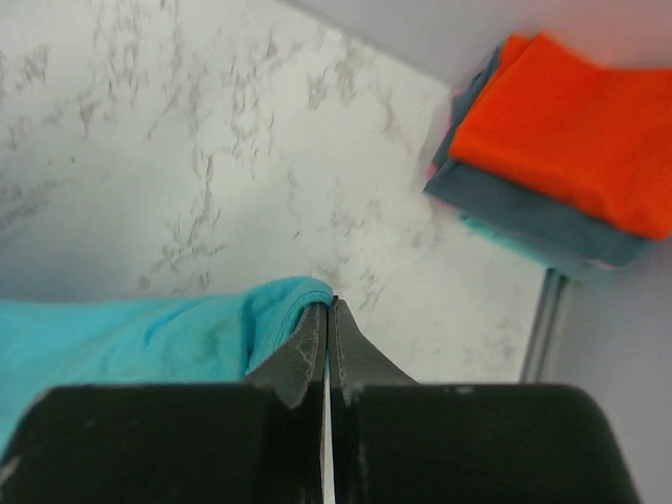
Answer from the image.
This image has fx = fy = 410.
In this photo, of the spot at column 433, row 141 and the spot at column 492, row 224, the one closer to the camera is the spot at column 492, row 224.
From the viewpoint of this photo, the spot at column 390, row 319 is 0.472 m away.
The camera is separated from the spot at column 301, row 363 by 0.089 m.
The distance from the camera to the spot at column 467, row 435 is 0.031 m.
The spot at column 342, row 260 lies at roughly 0.479 m from the camera.
From the lens, the spot at column 282, row 246 is about 0.469 m away.
The real-world distance between the spot at column 492, row 224 and the spot at column 301, row 363 is approximately 0.392 m.
